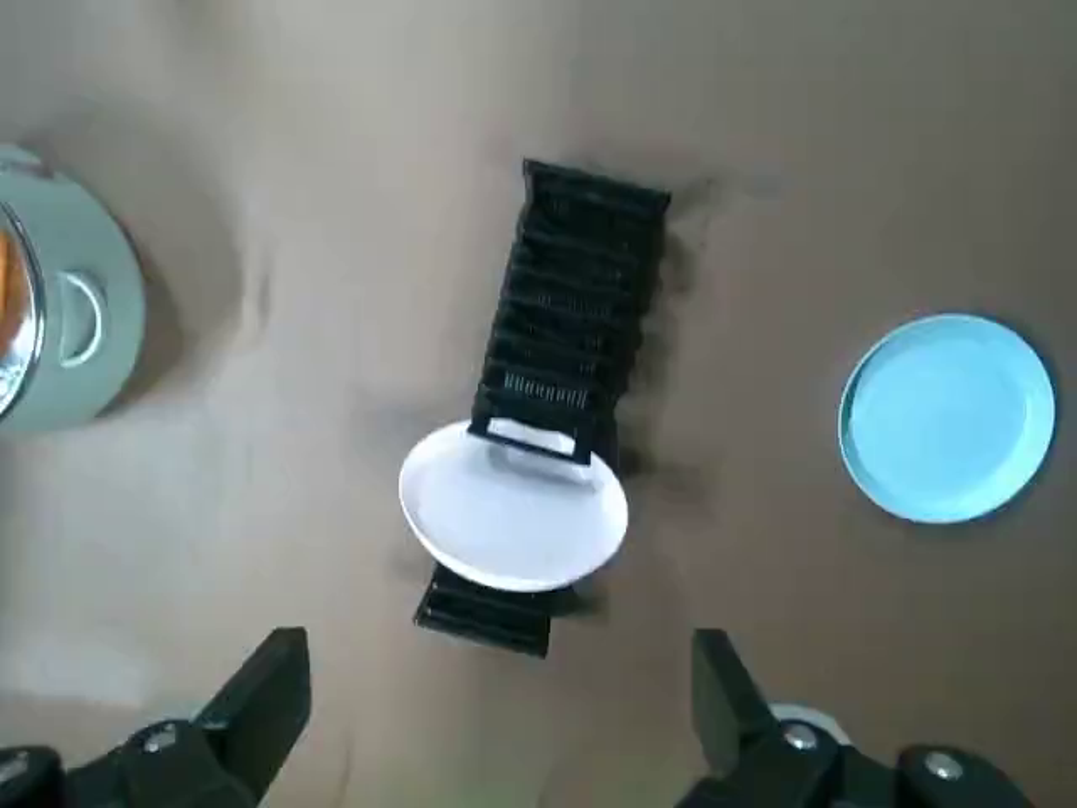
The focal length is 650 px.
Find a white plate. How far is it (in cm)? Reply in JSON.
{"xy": [514, 520], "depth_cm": 53.0}
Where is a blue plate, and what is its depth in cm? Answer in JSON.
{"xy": [948, 404], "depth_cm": 58.2}
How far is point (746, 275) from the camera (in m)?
0.581
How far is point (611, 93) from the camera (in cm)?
56.7
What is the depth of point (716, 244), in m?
0.579
